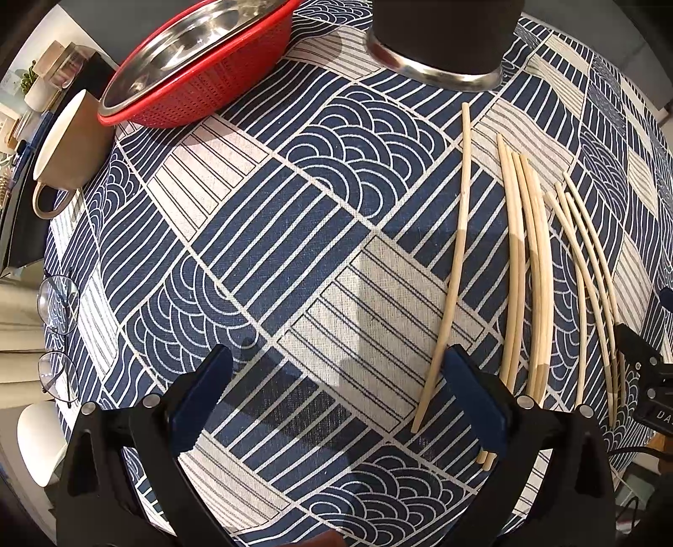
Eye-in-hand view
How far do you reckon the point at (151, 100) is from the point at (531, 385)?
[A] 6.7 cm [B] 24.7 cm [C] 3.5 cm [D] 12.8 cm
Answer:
B
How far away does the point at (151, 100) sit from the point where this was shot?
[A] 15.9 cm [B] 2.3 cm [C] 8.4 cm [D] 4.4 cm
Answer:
C
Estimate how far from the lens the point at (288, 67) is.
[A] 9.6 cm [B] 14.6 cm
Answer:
B
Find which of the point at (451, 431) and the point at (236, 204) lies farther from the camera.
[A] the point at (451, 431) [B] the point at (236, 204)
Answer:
B
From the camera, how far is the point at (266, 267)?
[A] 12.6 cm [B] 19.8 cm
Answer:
A
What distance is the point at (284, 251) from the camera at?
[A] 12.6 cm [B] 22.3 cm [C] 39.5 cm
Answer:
A
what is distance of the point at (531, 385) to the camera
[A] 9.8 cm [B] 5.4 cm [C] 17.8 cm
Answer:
A
